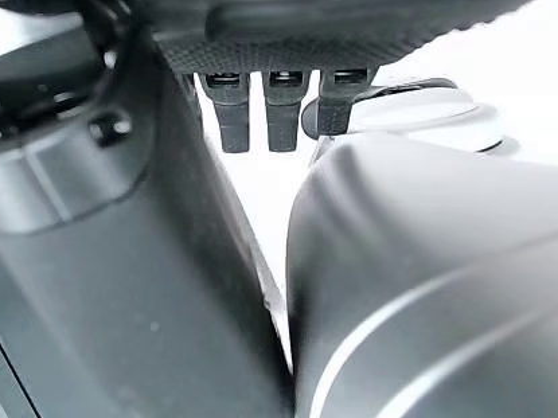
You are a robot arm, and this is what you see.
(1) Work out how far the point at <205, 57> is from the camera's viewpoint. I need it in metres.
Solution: around 0.071 metres
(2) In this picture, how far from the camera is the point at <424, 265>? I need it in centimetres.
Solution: around 6.8 centimetres
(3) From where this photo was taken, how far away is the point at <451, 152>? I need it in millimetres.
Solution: around 117 millimetres
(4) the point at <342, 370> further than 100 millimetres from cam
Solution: no
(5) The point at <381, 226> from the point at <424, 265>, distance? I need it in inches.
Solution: around 0.5 inches
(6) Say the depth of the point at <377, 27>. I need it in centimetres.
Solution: around 5.7 centimetres
